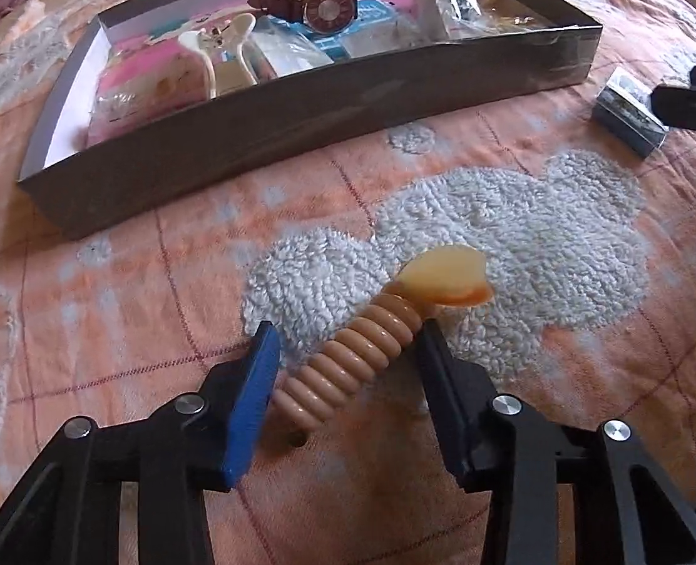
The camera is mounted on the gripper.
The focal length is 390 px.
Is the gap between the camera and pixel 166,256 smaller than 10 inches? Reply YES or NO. YES
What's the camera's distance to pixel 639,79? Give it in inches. 7.0 inches
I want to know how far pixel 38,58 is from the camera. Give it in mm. 269 millimeters
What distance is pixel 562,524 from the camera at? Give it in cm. 9.1 centimeters
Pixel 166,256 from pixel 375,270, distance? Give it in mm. 79 millimeters
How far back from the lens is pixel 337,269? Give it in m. 0.133 meters
